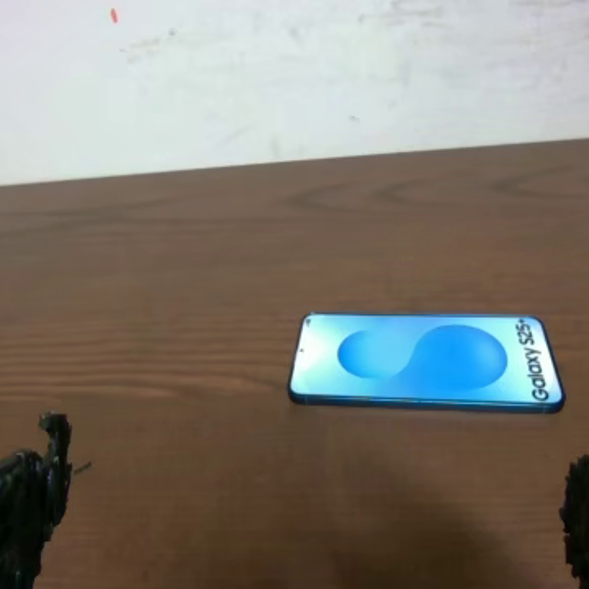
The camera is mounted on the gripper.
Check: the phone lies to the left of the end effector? No.
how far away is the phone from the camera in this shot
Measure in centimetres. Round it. 33
